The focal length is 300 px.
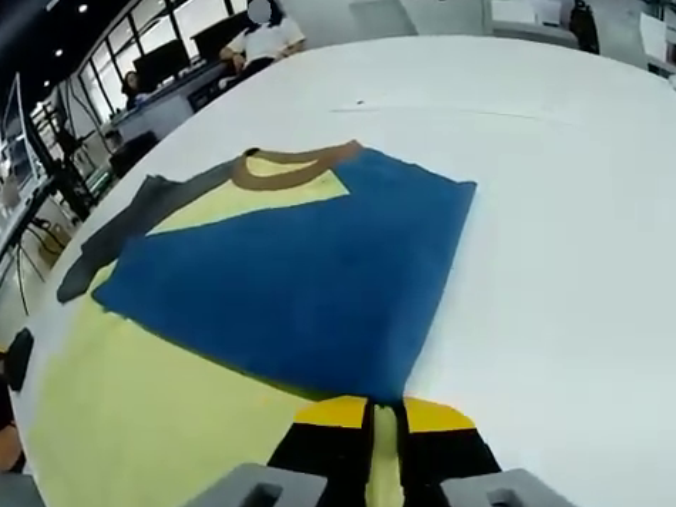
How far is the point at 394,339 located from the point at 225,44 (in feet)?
12.009

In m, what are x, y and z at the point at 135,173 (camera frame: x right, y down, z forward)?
(-0.392, -0.152, 0.465)

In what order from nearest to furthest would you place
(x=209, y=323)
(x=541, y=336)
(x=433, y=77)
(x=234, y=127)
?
(x=541, y=336)
(x=209, y=323)
(x=433, y=77)
(x=234, y=127)

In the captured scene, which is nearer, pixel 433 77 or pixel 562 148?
pixel 562 148

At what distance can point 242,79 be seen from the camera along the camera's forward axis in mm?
1719

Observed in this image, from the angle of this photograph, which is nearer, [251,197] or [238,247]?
[238,247]

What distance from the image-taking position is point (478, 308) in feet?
0.438

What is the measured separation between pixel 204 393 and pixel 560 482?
0.569 ft

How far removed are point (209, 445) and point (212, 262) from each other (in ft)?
0.374

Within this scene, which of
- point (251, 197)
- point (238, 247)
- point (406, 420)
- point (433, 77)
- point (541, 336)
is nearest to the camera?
point (406, 420)

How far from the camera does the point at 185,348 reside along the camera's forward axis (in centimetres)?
15.9

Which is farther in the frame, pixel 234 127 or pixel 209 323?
pixel 234 127

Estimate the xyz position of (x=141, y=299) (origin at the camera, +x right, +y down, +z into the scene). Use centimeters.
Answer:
(-15.6, 3.5, 19.8)

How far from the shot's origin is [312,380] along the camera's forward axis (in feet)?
0.412

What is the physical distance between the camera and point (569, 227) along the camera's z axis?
0.481ft

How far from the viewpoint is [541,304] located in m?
0.123

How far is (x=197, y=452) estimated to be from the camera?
115 mm

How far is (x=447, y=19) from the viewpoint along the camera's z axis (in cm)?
167.5

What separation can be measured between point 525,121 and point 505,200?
0.461ft

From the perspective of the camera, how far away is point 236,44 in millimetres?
1682

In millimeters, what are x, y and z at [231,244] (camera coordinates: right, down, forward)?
(-73, -6, 196)

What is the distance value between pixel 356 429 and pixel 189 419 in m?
0.105

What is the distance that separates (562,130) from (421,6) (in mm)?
2345
